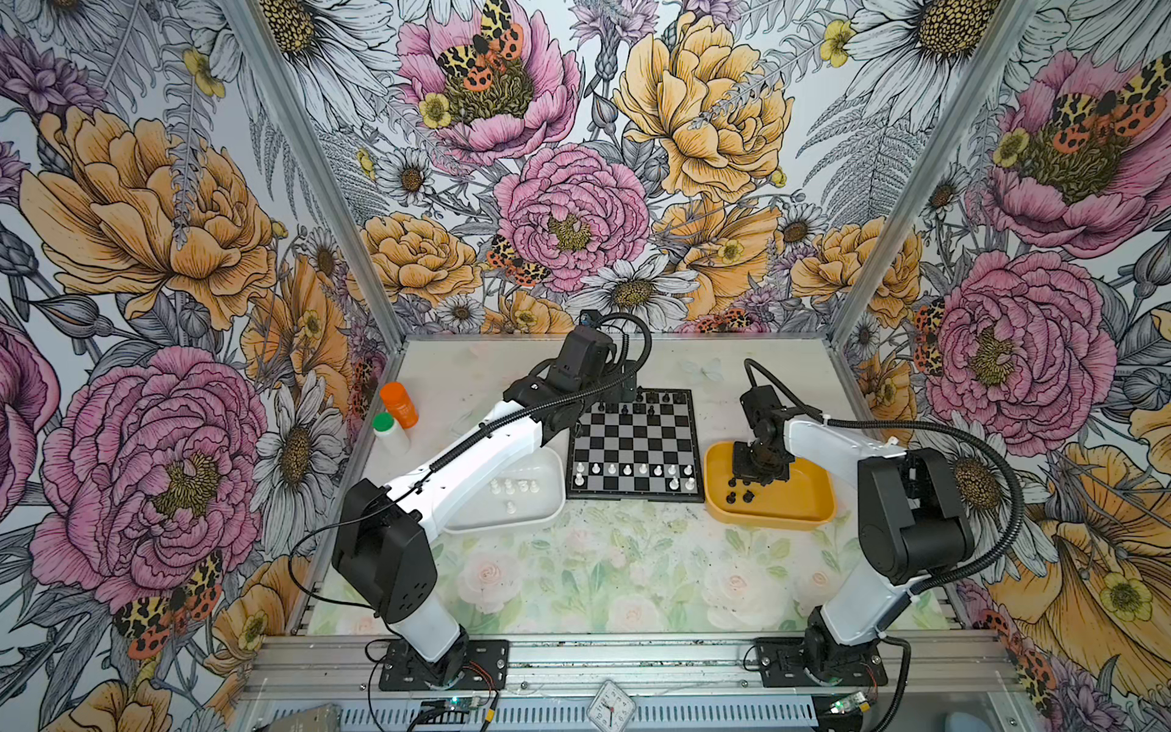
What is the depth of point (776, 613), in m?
0.812
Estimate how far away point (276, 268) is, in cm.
82.0
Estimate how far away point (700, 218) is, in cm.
103.2
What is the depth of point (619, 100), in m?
0.856
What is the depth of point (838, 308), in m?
1.231
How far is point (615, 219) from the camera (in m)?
1.033
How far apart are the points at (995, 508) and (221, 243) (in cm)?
132.2
